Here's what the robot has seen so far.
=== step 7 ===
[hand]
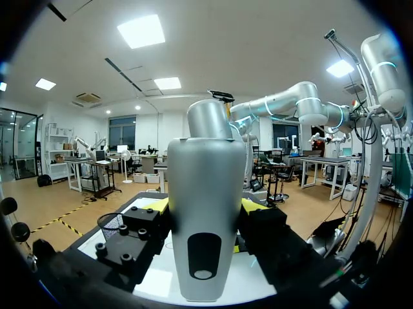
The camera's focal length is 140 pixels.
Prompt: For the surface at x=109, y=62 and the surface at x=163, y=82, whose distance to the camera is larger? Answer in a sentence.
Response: Comparing how far the surface at x=109, y=62 and the surface at x=163, y=82 are from the camera, the farther is the surface at x=163, y=82.

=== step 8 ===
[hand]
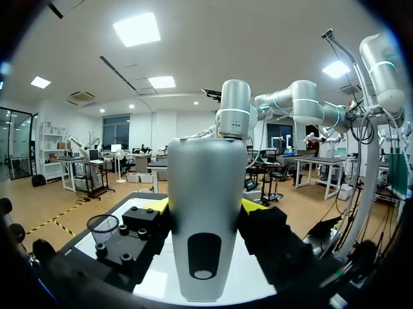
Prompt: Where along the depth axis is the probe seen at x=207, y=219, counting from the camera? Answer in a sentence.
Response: The photo places the probe seen at x=207, y=219 at a depth of 0.08 m.

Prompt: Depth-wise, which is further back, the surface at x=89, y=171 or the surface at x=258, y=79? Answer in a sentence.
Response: Of the pair the surface at x=89, y=171 and the surface at x=258, y=79, the one farther out is the surface at x=258, y=79.

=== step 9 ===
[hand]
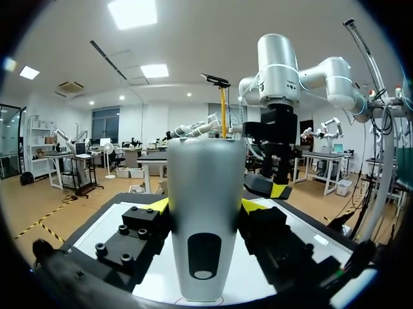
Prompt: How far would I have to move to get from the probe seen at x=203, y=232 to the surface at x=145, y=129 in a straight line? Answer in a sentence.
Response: The direct distance between the probe seen at x=203, y=232 and the surface at x=145, y=129 works out to 5.18 m.

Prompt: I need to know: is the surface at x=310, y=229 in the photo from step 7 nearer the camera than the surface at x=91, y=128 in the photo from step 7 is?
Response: yes

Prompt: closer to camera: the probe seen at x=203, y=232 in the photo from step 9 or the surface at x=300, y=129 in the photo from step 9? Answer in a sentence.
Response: Looking at the probe seen at x=203, y=232 in the photo from step 9 and the surface at x=300, y=129 in the photo from step 9, the camera sits closer to the probe seen at x=203, y=232 in the photo from step 9.

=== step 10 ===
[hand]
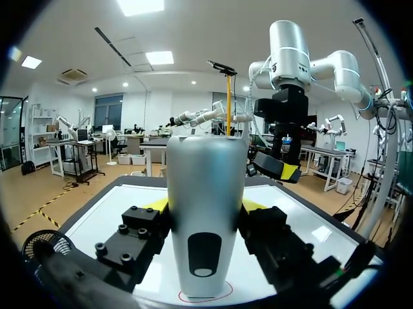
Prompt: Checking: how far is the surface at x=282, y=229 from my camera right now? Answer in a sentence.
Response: The z-distance from the camera to the surface at x=282, y=229 is 0.07 m.

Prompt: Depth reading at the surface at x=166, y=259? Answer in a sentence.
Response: The distance between the lens and the surface at x=166, y=259 is 0.15 m.

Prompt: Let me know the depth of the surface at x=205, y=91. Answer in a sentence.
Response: The surface at x=205, y=91 lies at roughly 4.77 m from the camera.

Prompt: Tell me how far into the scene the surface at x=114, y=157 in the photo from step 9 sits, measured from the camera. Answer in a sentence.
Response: By my estimate, the surface at x=114, y=157 in the photo from step 9 is 3.89 m from the camera.

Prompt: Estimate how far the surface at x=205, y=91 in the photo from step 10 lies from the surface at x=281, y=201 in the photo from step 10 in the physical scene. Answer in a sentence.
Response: From the surface at x=281, y=201 in the photo from step 10 to the surface at x=205, y=91 in the photo from step 10 it is 5.01 m.

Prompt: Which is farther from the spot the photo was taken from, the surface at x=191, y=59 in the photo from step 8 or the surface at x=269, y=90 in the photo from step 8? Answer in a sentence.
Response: Of the surface at x=191, y=59 in the photo from step 8 and the surface at x=269, y=90 in the photo from step 8, the camera is farther from the surface at x=269, y=90 in the photo from step 8.

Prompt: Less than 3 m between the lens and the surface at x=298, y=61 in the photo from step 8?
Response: yes

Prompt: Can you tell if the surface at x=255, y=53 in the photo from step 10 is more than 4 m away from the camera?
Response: no

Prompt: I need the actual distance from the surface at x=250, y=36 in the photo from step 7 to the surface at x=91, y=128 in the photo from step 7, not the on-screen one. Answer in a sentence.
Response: The surface at x=250, y=36 in the photo from step 7 and the surface at x=91, y=128 in the photo from step 7 are 6.05 m apart.

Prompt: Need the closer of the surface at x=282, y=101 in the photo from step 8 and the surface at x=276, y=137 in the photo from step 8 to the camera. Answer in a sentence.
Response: Comparing how far the surface at x=282, y=101 in the photo from step 8 and the surface at x=276, y=137 in the photo from step 8 are from the camera, the nearer is the surface at x=282, y=101 in the photo from step 8.

